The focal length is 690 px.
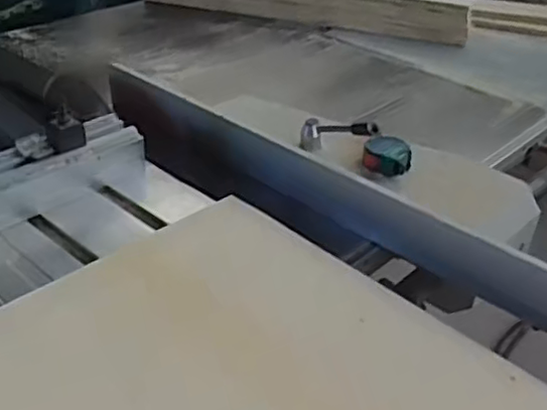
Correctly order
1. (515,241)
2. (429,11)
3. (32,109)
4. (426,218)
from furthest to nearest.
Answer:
(429,11), (32,109), (515,241), (426,218)

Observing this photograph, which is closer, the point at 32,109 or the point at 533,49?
the point at 32,109

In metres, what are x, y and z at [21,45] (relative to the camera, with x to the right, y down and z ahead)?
(-0.496, -0.313, 1.361)

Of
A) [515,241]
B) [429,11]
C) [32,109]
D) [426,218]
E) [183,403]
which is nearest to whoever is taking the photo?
[183,403]

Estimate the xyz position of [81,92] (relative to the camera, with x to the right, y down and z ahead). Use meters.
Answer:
(-0.288, -0.169, 1.035)

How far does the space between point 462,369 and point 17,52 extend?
3.445ft

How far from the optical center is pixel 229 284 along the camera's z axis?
764 mm

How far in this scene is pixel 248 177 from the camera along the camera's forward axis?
1012mm

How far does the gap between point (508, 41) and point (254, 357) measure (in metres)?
1.091

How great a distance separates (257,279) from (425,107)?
0.618 meters

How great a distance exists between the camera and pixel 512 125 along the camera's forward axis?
1.188 meters

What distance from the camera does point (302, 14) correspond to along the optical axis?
1.483 m

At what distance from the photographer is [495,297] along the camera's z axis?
801mm

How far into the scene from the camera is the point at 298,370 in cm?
66.6

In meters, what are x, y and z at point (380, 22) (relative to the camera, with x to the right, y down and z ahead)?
(0.222, -0.380, 1.421)

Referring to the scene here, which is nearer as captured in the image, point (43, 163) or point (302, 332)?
point (302, 332)

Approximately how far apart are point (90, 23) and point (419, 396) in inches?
51.00

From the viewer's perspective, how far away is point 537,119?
1.162 meters

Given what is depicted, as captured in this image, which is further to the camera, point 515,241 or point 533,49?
point 533,49

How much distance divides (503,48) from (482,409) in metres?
1.048

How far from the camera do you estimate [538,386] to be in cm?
67.1

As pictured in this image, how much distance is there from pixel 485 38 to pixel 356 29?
11.97 inches

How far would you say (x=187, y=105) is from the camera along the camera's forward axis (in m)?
1.036
